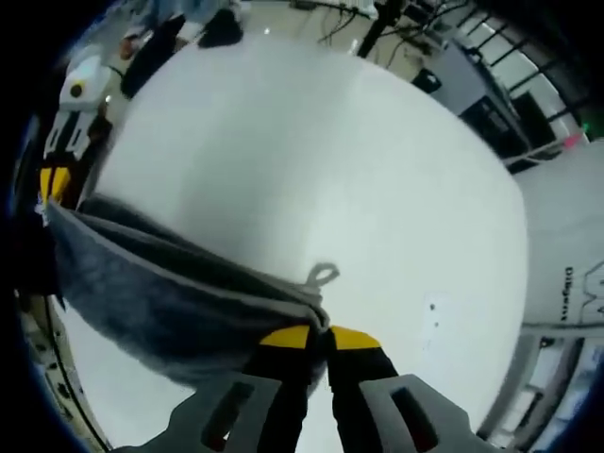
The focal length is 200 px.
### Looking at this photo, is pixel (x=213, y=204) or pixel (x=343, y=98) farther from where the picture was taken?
pixel (x=343, y=98)

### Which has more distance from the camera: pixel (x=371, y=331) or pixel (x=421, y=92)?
pixel (x=421, y=92)

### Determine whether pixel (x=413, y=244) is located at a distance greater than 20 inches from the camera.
No

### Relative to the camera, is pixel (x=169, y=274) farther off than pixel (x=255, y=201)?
No

